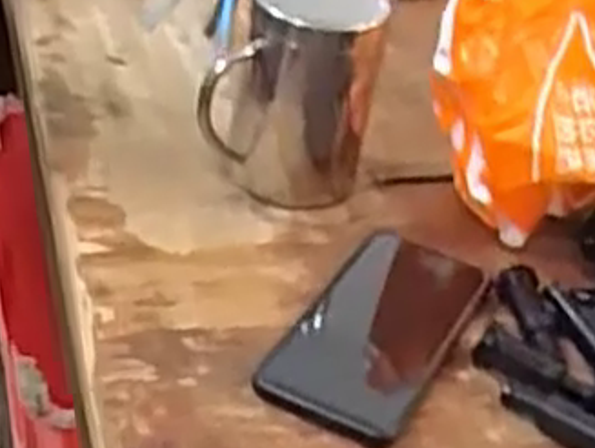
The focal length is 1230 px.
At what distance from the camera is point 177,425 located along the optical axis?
564 mm

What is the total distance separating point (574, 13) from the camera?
2.173 feet

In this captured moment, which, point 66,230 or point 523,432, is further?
point 66,230

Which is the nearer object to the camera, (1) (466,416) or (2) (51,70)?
(1) (466,416)

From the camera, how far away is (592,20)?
673 mm

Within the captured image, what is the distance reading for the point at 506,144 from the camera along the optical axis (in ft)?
2.129

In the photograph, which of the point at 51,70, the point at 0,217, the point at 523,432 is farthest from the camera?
the point at 0,217

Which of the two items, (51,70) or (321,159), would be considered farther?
(51,70)

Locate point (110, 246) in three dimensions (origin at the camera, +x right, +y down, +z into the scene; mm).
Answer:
(-100, 12, 662)

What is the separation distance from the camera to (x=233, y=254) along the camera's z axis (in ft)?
2.216

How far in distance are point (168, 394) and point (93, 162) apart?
19.2 centimetres

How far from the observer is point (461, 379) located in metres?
0.618

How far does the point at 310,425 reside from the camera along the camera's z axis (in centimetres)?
57.3

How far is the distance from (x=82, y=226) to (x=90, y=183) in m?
0.042

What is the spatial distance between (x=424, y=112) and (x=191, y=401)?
1.043ft

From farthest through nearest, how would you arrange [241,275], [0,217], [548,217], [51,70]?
[0,217]
[51,70]
[548,217]
[241,275]

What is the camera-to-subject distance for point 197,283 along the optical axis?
649 mm

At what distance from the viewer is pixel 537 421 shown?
59.5 cm

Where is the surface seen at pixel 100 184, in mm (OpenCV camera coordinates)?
(-112, -22, 711)

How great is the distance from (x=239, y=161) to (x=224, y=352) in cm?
15.1

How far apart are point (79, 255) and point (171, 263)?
0.048m

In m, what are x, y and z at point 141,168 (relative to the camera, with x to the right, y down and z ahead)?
(-0.092, -0.033, 0.732)

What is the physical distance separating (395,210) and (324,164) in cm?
5.1
